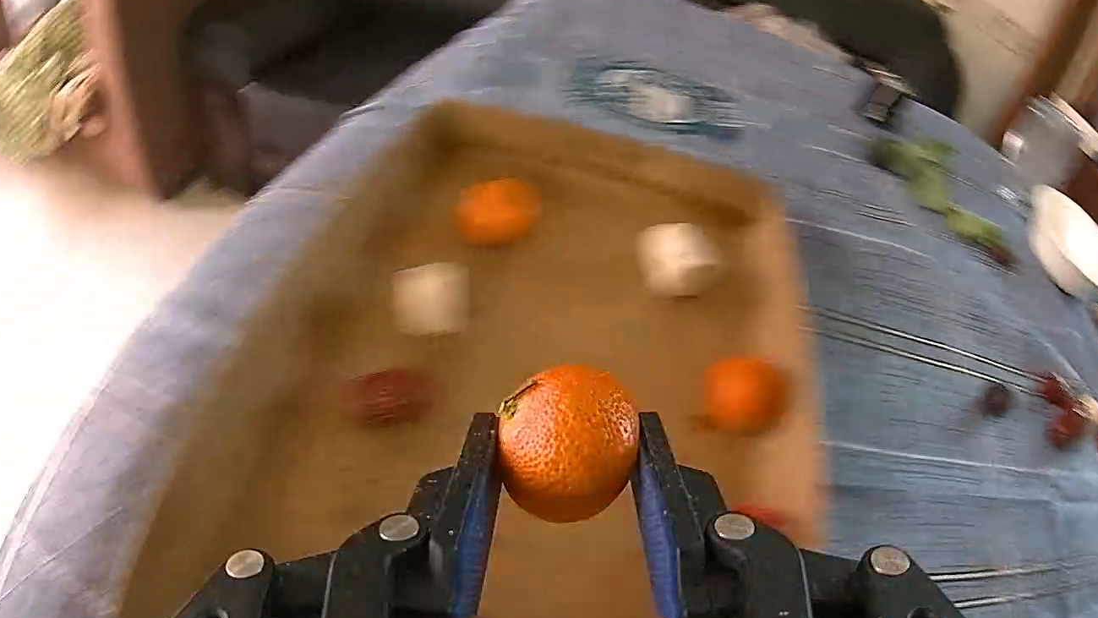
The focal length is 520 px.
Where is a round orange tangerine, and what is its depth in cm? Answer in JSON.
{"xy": [569, 441], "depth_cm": 10.0}
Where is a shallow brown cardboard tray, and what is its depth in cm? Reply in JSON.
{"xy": [788, 264], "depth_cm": 23.8}
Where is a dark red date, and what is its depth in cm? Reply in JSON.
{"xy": [386, 396], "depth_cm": 17.6}
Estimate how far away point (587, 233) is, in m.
0.273
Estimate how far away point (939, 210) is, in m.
0.392
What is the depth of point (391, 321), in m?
0.214
